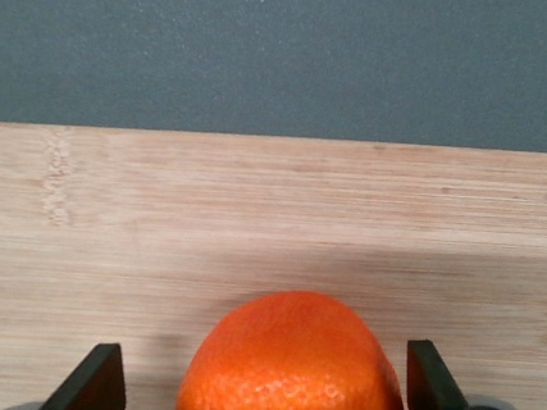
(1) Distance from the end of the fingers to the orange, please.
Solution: 1.8 inches.
